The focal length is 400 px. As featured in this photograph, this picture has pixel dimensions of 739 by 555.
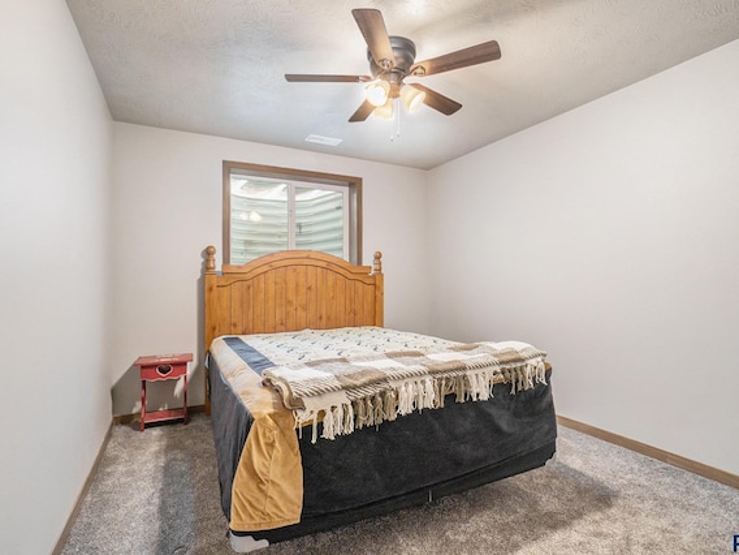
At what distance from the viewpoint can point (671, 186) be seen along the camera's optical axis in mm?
2368

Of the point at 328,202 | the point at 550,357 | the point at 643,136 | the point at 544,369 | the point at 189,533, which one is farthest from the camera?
the point at 328,202

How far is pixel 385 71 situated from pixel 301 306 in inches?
90.2

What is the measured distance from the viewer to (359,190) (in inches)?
165

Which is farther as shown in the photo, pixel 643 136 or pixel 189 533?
pixel 643 136

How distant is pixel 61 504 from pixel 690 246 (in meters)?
3.39

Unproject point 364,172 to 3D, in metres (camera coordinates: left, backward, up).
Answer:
(0.05, -4.24, 1.12)

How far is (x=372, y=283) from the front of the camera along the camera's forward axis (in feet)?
13.4

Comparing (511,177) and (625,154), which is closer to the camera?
(625,154)

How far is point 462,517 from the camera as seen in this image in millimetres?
1800

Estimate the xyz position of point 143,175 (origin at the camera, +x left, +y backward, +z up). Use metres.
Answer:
(1.86, -3.29, 0.84)

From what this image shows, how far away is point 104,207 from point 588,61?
325 centimetres

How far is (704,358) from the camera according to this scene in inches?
87.5

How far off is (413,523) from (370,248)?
9.35 ft

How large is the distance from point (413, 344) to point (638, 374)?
1467 mm

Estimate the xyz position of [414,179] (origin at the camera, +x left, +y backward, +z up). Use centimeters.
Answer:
(-52, -453, 113)

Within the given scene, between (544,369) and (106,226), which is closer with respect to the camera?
(544,369)

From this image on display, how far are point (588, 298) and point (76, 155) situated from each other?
3.25 metres

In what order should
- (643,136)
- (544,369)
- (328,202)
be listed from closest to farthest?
(544,369) < (643,136) < (328,202)

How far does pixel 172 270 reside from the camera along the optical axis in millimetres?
3372

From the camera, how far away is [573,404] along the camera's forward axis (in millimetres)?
2989

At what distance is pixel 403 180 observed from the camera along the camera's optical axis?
14.6 feet

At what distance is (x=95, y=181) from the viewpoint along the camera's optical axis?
2.46 m
